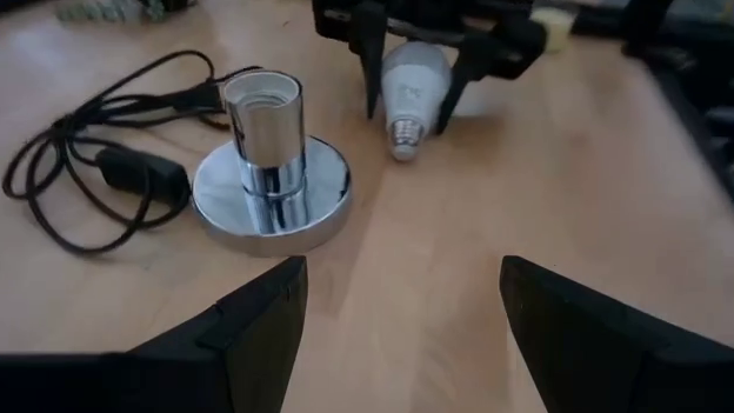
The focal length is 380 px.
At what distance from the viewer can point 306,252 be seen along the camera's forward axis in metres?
0.225

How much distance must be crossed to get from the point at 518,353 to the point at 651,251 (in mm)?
125

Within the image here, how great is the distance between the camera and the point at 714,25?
0.487 metres

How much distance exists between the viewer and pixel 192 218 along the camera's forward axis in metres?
0.239

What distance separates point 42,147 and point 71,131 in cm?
2.2

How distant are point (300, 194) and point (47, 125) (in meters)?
0.228

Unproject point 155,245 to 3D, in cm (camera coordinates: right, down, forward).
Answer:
(-12.4, 2.3, 22.3)

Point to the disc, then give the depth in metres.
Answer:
[327, 198], 0.233 metres

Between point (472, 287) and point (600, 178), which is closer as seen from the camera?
point (472, 287)

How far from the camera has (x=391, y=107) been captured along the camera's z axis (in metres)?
0.281

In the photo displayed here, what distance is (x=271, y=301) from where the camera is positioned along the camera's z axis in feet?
0.256

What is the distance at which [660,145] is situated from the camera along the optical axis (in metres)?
0.322

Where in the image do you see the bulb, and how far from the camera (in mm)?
(414, 80), 281 mm

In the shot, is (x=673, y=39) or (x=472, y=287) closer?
(x=472, y=287)

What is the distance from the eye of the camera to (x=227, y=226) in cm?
21.5

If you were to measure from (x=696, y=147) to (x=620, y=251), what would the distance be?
0.551ft

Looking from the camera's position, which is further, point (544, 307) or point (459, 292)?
point (459, 292)

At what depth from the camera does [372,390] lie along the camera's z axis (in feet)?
0.565

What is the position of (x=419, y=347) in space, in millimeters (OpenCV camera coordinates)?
(26, 70, 187)
